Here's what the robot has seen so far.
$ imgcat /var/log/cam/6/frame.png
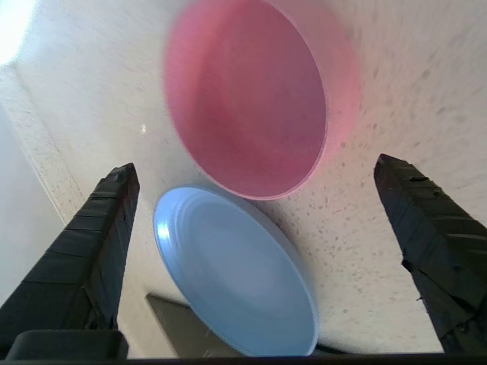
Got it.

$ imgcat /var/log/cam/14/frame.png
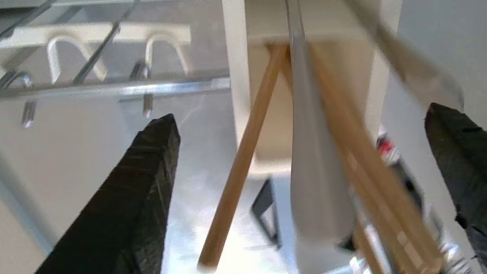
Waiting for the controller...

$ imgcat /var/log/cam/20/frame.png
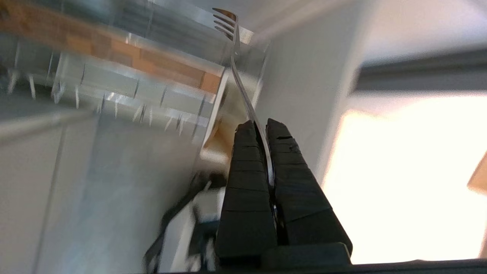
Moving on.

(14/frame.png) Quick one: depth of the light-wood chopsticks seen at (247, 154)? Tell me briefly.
It's 16.4 centimeters away.
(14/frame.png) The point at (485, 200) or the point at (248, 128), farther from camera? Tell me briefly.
The point at (248, 128) is further.
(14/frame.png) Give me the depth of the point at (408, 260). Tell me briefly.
About 15.0 centimeters from the camera.
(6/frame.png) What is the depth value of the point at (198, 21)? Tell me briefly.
I'd estimate 20.4 centimeters.
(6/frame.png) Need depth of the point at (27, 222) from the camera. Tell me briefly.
Around 51.4 centimeters.
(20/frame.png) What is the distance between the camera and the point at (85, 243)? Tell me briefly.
Maybe 95.5 centimeters.
